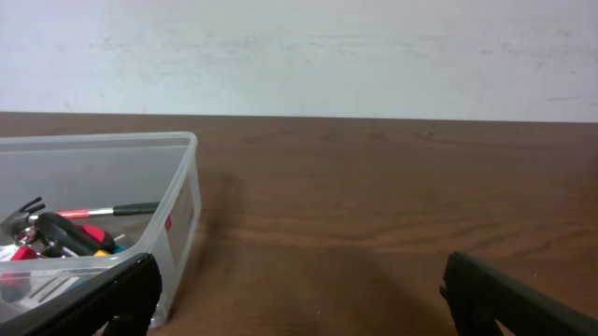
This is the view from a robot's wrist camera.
**is the box at (90, 172) more right than the gripper fingers
Answer yes or no.**
No.

**How far past the fingertips, in the pointing direction, is the box at (90, 172)?**
23.8 centimetres.

